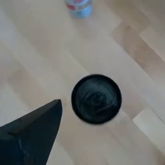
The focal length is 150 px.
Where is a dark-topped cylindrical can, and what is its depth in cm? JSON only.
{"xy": [96, 98], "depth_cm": 31.5}
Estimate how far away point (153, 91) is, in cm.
31.9
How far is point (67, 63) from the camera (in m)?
0.324
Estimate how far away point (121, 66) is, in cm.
32.5
